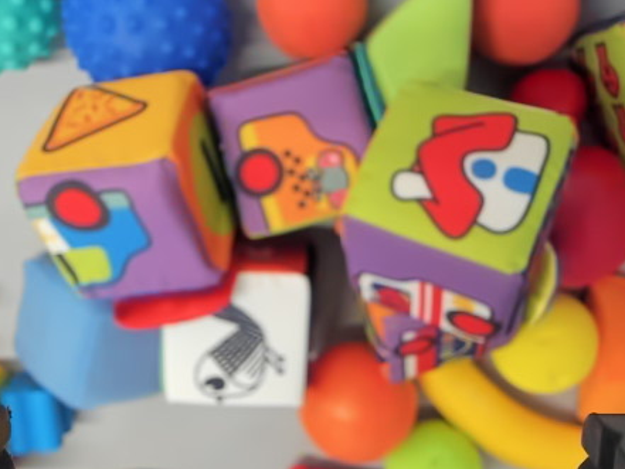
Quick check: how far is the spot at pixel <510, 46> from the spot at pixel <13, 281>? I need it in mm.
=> Just about 338mm.
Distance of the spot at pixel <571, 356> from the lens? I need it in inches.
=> Around 16.6in.
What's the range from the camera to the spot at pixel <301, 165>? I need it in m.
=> Roughly 0.361m from the viewpoint.
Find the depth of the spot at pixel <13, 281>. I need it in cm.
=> It's 46.7cm away.
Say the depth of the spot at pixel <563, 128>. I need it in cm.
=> It's roughly 30.2cm from the lens.
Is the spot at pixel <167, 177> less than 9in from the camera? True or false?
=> False.
